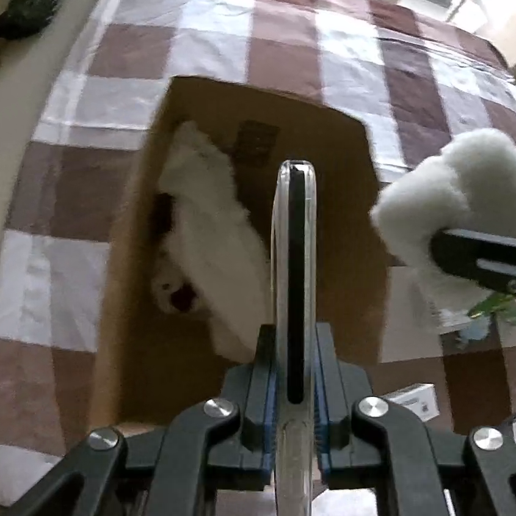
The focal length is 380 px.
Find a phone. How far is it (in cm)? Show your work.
Location: (292, 216)
Opposite edges: (275, 358), (314, 359)
Size in pixels = √((314 - 275)² + (359 - 358)²) = 39 px
Physical size ≈ 1.0 cm
Depth = focal length × physical size / size in pixels = 380 × 1.0 / 39 = 9.7 cm
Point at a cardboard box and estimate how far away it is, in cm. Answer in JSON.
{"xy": [157, 364], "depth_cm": 30.1}
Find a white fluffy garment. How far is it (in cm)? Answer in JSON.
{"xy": [476, 185], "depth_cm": 13.3}
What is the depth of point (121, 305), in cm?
21.2
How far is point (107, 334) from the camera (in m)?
0.18
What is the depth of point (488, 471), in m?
0.06
